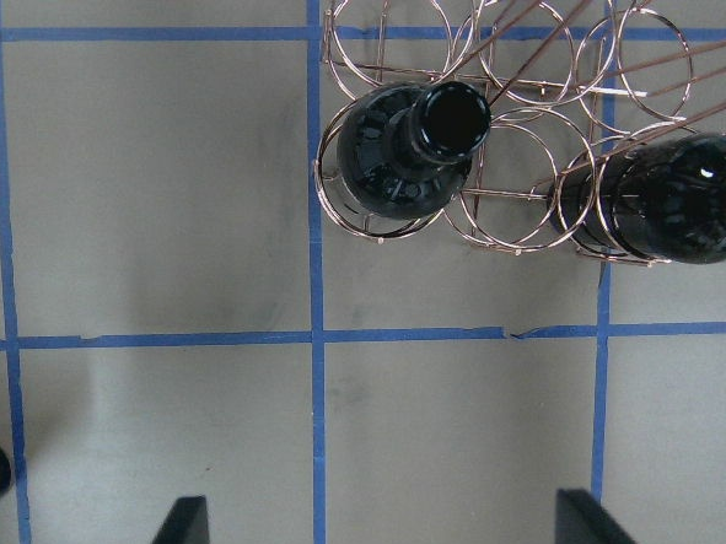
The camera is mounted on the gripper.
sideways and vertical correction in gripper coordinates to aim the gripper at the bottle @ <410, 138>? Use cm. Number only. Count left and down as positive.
[-1.6, -11.2]

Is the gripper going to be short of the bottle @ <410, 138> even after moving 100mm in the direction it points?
No

